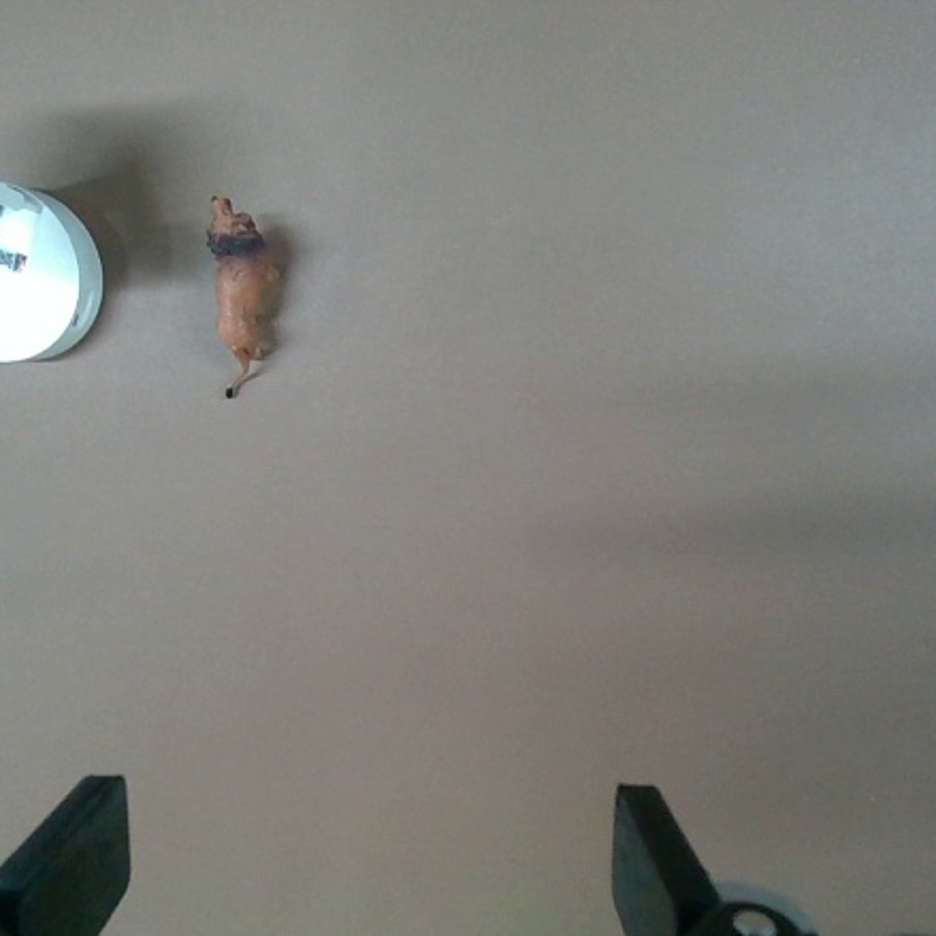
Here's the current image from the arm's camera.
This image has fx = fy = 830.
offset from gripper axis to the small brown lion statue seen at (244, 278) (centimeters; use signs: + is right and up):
(-10.4, 18.3)
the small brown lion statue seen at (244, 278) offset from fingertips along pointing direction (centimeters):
37.4
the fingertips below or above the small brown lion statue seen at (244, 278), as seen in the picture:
below
